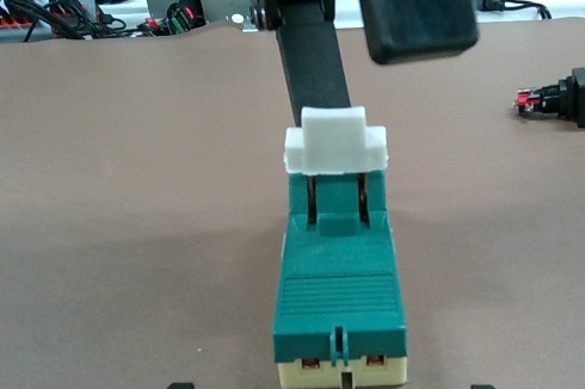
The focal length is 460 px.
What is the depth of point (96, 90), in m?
0.454
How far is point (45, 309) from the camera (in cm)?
19.7
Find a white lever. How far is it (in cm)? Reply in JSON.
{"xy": [337, 143], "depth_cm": 18.3}
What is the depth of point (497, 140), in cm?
33.2
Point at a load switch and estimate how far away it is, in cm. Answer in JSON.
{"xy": [339, 292], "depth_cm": 15.9}
